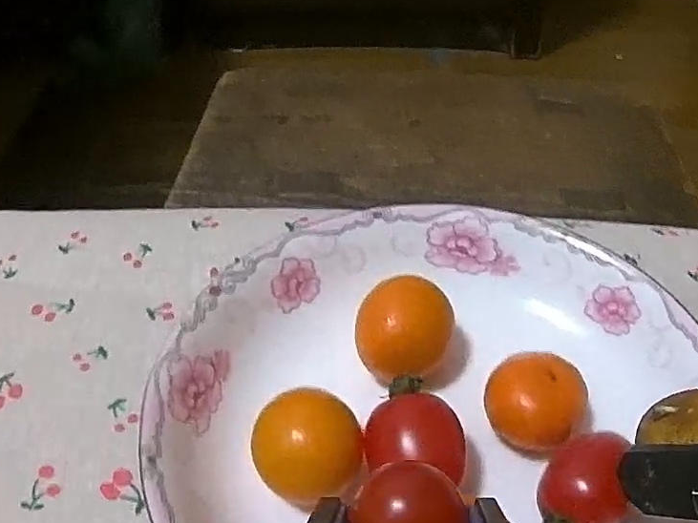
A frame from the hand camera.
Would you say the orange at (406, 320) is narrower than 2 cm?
no
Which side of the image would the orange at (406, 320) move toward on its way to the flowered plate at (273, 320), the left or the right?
left
